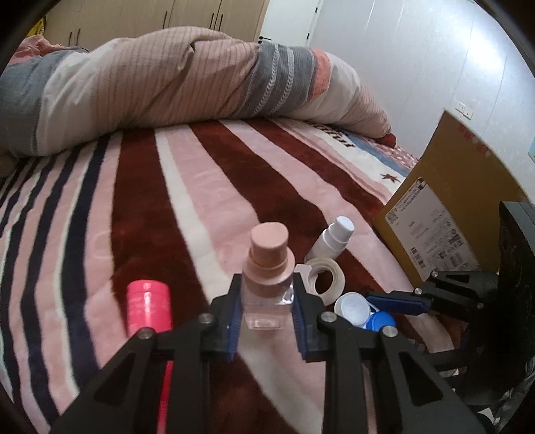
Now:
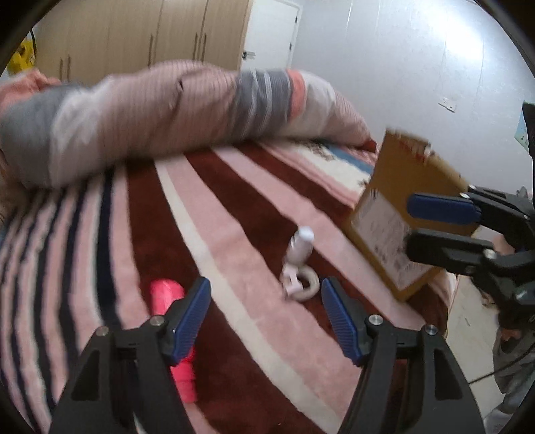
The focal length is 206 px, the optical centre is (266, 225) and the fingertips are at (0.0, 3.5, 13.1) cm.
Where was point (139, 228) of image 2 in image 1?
[124, 203]
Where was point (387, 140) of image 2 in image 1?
[444, 120]
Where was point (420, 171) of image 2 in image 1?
[478, 163]
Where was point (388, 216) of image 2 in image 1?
[434, 212]
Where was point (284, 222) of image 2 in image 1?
[306, 208]
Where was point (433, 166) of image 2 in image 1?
[496, 158]
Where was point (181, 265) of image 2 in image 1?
[169, 256]
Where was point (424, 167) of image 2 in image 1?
[486, 158]
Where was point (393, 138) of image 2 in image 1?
[451, 119]
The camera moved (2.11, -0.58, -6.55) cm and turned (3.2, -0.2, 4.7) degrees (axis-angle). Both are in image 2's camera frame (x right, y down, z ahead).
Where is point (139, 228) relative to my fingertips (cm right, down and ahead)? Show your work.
Match in image 1: (124, 203)
Lens distortion: too large to triangulate
Depth ≈ 26.8 cm
Right of the camera ≈ -19.1 cm
Down from the camera ≈ 0.3 cm
Offset = (right, down, depth) − fingertips = (-19.1, 0.3, 26.8) − (0.0, 3.5, 13.1) = (-19.1, -3.2, 13.7) cm
Would closing now pinch that exact spot? no
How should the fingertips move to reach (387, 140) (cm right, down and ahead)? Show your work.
Match in image 1: (444, 120)
Lens distortion: too large to triangulate
Depth ≈ 19.6 cm
Right of the camera ≈ 14.2 cm
Down from the camera ≈ -10.1 cm
Offset = (right, down, depth) − fingertips = (14.2, -10.1, 19.6) − (0.0, 3.5, 13.1) = (14.2, -13.6, 6.5) cm
Would closing now pinch that exact spot? no
